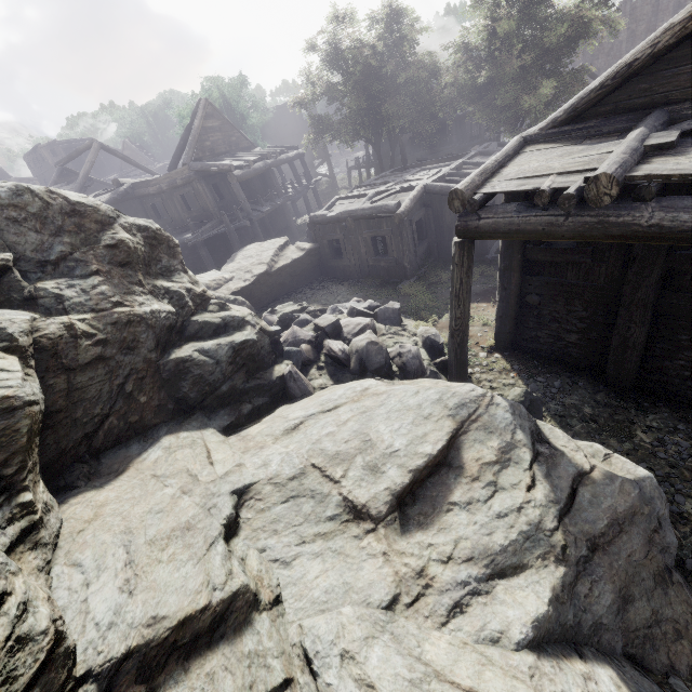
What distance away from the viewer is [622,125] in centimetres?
577

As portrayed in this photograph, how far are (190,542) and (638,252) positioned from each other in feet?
27.1

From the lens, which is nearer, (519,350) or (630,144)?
(630,144)

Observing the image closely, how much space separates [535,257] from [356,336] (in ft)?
15.0

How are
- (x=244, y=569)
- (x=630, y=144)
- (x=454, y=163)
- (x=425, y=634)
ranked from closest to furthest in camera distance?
1. (x=425, y=634)
2. (x=244, y=569)
3. (x=630, y=144)
4. (x=454, y=163)

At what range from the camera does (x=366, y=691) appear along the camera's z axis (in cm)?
298

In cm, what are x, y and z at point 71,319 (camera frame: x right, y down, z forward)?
(-393, -38, 496)

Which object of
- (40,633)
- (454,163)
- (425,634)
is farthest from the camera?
(454,163)

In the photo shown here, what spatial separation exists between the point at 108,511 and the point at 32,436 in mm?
1317

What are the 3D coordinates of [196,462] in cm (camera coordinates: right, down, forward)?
(-227, 176, 525)

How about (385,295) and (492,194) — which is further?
(385,295)

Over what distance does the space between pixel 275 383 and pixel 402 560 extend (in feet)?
16.1

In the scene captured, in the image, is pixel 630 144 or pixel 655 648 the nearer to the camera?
pixel 655 648

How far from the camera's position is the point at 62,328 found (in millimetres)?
4730

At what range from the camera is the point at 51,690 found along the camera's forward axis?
93.9 inches

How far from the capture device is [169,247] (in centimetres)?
769

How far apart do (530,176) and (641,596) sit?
20.0 ft

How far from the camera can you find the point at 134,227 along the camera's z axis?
6.79 metres

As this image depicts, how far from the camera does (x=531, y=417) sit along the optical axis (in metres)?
5.62

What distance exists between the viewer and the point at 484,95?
20.4 m

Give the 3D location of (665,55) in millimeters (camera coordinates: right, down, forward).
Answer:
(4733, -4300, 5125)

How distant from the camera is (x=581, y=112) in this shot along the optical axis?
20.2 feet

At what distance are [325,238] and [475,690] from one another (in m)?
14.9
